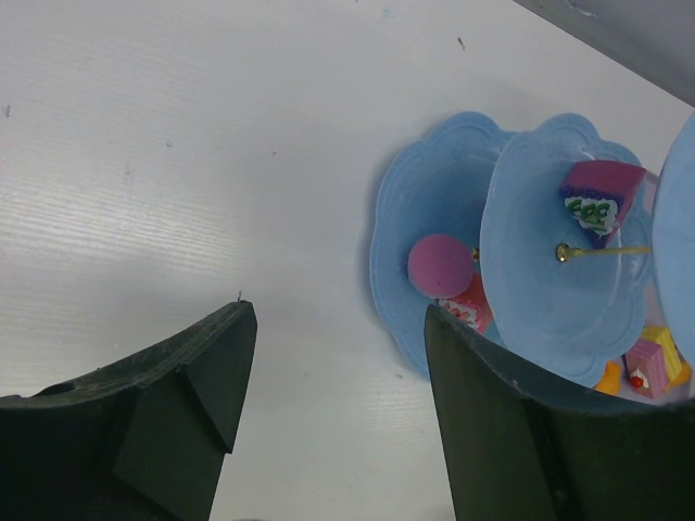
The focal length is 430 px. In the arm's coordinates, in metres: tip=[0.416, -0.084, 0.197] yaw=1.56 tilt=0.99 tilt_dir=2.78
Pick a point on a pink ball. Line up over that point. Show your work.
Pink ball: pixel (440, 263)
Going straight down, the gripper lands at: (233, 289)
Offset right in the picture ≈ 0.163 m
Offset up in the picture ≈ 0.021 m
Picture right, in the arm's axes = (cos(yaw), sin(yaw)) = (cos(1.56), sin(1.56)) = (0.011, 1.000)
Picture up, in the arm's axes = (-sin(yaw), cos(yaw)) = (-1.000, 0.011)
Move = offset right * picture right + offset up * picture up = 0.163 * (0.011, 1.000) + 0.021 * (-1.000, 0.011) = (-0.019, 0.163) m
Goal = tip + move = (0.416, -0.084) + (-0.019, 0.163) = (0.397, 0.079) m
Distance to move = sqrt((-0.019)^2 + 0.163^2) = 0.164 m
Lined up before the move (within 0.02 m)? 0.164 >= 0.02, so no
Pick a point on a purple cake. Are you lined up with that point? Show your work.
Purple cake: pixel (599, 189)
Going straight down, the gripper lands at: (233, 289)
Offset right in the picture ≈ 0.230 m
Offset up in the picture ≈ 0.073 m
Picture right, in the arm's axes = (cos(yaw), sin(yaw)) = (cos(1.56), sin(1.56)) = (0.011, 1.000)
Picture up, in the arm's axes = (-sin(yaw), cos(yaw)) = (-1.000, 0.011)
Move = offset right * picture right + offset up * picture up = 0.230 * (0.011, 1.000) + 0.073 * (-1.000, 0.011) = (-0.070, 0.231) m
Goal = tip + move = (0.416, -0.084) + (-0.070, 0.231) = (0.346, 0.147) m
Distance to move = sqrt((-0.070)^2 + 0.231^2) = 0.241 m
Lined up (within 0.02 m)? 0.241 >= 0.02, so no
